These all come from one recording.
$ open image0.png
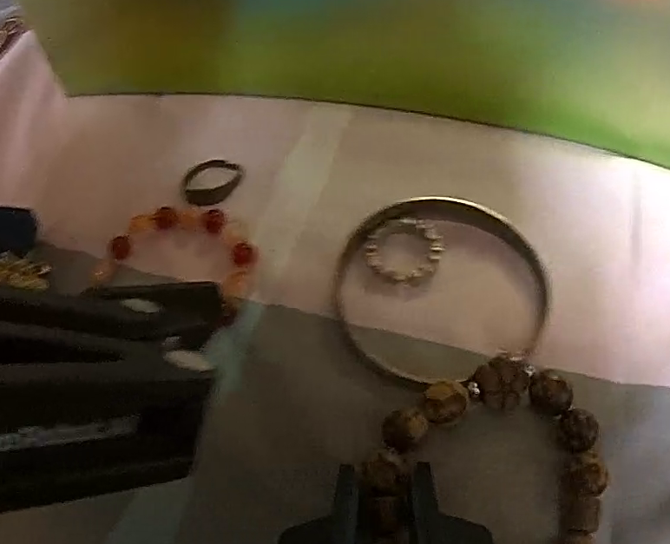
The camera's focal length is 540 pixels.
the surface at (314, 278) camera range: 16 centimetres
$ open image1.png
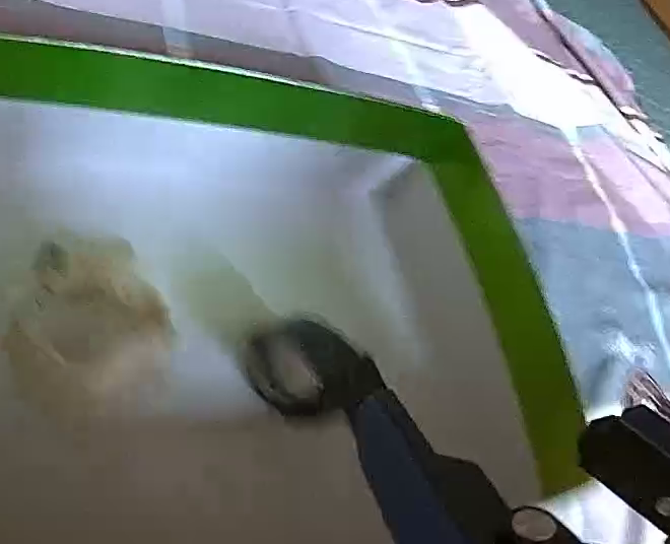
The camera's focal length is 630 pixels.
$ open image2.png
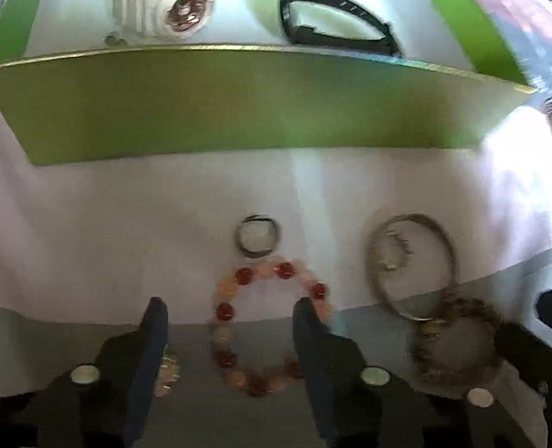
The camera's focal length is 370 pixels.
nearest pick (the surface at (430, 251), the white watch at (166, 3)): the white watch at (166, 3)
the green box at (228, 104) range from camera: 14 centimetres
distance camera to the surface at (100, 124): 13 centimetres
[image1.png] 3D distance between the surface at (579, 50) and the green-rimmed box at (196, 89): 67 centimetres
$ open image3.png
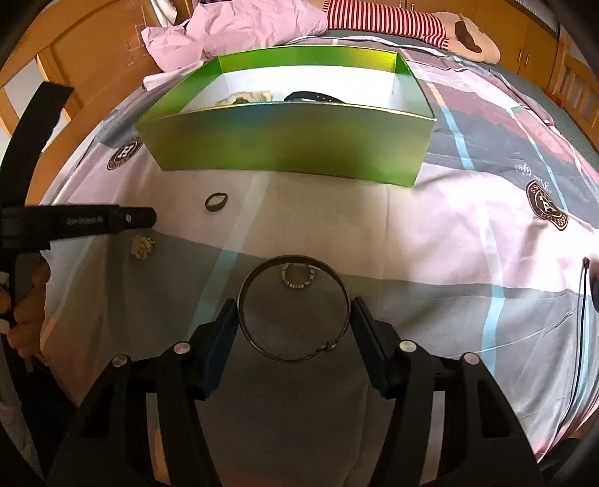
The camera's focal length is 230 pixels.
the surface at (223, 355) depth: 8 centimetres
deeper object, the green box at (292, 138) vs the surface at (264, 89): the surface at (264, 89)
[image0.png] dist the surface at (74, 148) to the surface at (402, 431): 18 centimetres
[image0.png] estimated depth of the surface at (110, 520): 12 centimetres
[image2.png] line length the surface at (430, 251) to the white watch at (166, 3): 20 centimetres
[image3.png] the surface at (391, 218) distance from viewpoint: 17 centimetres
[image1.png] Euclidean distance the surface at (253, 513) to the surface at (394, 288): 15 centimetres
